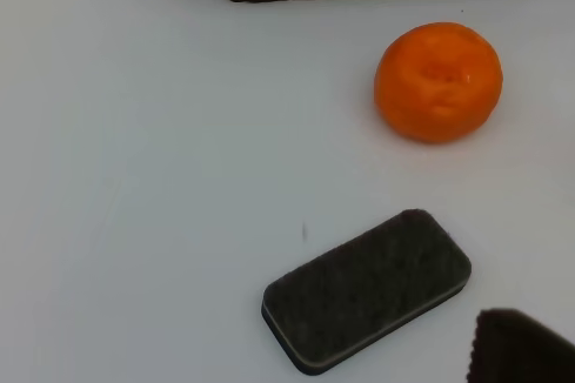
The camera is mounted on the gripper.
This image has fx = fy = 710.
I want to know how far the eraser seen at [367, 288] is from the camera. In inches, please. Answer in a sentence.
The distance between the lens and the eraser seen at [367, 288] is 14.9 in.
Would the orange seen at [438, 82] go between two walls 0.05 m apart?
no
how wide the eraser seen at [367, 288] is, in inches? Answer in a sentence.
The width across the eraser seen at [367, 288] works out to 2.1 in.
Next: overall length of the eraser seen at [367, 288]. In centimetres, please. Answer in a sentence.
The true length of the eraser seen at [367, 288], not its pixel size, is 11.4 cm.
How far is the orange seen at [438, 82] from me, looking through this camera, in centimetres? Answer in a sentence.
The distance between the lens and the orange seen at [438, 82] is 42.0 cm.
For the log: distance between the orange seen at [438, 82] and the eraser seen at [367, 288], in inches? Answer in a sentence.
In the real scene, the orange seen at [438, 82] and the eraser seen at [367, 288] are separated by 5.2 in, point to point.
